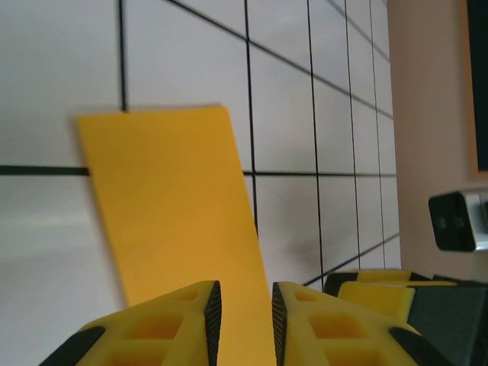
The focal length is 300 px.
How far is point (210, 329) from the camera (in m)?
0.076
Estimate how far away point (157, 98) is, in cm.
16.3
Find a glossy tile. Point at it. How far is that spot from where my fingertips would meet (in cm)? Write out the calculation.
Where the fingertips would meet: at (247, 294), depth: about 9.4 cm
Glossy tile: at (282, 89), depth: about 25.9 cm
Ahead = object depth - fingertip depth = 25.9 - 9.4 = 16.5 cm
Right of the fingertips: about 3.3 cm
Down from the fingertips: about -11.6 cm
Distance = sqrt(ahead^2 + right^2 + down^2) = sqrt(16.5^2 + 3.3^2 + (-11.6)^2) = 20.4 cm
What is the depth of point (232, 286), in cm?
20.0
